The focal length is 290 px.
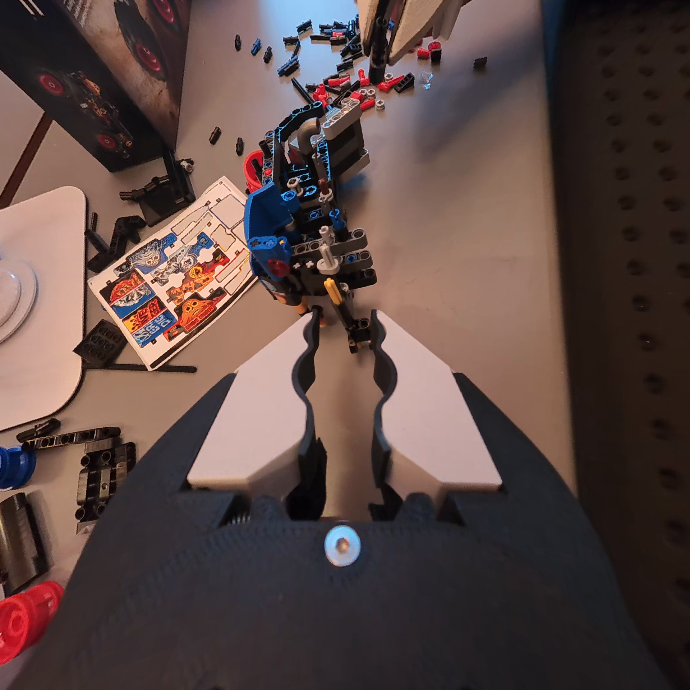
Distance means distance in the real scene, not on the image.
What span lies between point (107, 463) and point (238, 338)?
0.12 meters

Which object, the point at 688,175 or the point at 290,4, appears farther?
the point at 290,4

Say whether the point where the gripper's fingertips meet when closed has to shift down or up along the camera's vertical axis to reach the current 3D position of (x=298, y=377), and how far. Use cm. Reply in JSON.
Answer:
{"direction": "down", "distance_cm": 2.6}

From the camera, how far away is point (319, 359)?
0.647ft

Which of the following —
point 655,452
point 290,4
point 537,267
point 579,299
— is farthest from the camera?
point 290,4

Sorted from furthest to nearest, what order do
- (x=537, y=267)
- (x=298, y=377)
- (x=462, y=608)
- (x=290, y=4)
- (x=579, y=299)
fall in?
1. (x=290, y=4)
2. (x=537, y=267)
3. (x=579, y=299)
4. (x=298, y=377)
5. (x=462, y=608)

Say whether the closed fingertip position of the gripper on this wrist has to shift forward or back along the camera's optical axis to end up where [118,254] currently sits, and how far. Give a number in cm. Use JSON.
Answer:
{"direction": "forward", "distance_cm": 9.5}

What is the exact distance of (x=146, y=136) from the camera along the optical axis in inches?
10.20

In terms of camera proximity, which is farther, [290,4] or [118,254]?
[290,4]

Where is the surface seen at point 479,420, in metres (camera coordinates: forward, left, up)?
(0.077, -0.036, -0.020)

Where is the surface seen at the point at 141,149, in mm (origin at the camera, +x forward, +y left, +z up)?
(268, 189, 181)

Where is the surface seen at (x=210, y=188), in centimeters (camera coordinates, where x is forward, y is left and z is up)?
(25.4, 11.8, 13.7)

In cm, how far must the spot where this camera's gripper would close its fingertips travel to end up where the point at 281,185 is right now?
9.9

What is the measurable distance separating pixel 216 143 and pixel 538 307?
12.09 inches

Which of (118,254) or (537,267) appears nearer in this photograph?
(537,267)

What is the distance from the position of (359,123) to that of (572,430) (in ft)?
0.78

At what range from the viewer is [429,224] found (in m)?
0.21

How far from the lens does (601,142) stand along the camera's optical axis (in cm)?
18.6

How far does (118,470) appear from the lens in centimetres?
18.9

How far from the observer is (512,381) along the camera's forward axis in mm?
174

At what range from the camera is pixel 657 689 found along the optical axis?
1.52 inches

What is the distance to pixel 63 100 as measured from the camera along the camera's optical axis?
0.738 ft

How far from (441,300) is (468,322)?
2.3cm

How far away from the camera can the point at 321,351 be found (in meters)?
0.20

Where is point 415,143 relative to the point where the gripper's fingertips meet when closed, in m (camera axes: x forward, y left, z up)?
(0.084, -0.057, 0.148)

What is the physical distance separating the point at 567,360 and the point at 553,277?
0.06m

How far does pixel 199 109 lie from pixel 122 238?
0.16m
